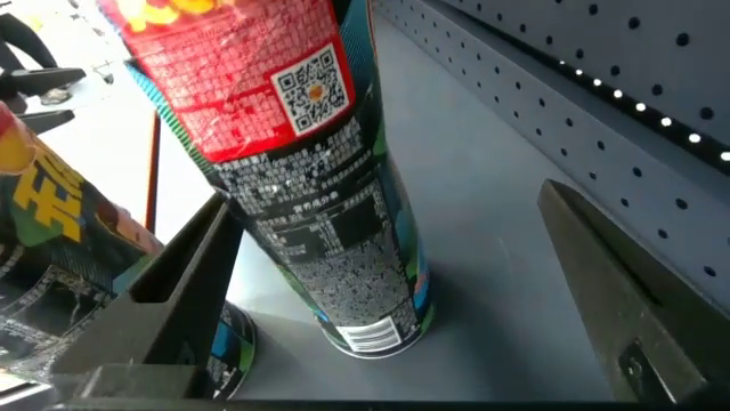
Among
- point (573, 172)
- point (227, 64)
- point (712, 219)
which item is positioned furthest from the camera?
point (573, 172)

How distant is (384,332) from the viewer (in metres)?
0.173

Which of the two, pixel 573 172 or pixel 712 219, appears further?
pixel 573 172

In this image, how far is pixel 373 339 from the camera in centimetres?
17.6

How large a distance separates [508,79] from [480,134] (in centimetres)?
4.4

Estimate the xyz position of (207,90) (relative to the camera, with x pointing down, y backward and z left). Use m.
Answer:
(-0.024, -0.080, 0.034)

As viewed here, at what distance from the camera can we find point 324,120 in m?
0.092

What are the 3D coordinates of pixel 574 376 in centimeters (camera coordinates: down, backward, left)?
(8.2, -17.7, -10.1)

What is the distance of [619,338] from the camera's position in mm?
83

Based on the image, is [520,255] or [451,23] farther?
[451,23]

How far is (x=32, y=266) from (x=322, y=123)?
0.094 metres

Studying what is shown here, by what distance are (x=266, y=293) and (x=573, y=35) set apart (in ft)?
0.824

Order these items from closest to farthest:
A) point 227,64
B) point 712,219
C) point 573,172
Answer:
1. point 227,64
2. point 712,219
3. point 573,172

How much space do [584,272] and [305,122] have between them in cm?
8.2

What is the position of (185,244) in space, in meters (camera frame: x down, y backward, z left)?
(0.010, -0.096, 0.046)

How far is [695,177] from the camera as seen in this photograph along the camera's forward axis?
18.2 centimetres

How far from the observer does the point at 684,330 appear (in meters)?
0.069

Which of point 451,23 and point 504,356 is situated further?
point 451,23

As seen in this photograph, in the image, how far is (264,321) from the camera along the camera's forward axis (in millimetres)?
232

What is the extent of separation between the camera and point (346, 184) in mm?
108

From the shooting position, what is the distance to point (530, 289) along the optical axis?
0.208m

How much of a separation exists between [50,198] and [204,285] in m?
0.076

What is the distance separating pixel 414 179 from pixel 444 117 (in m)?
0.073
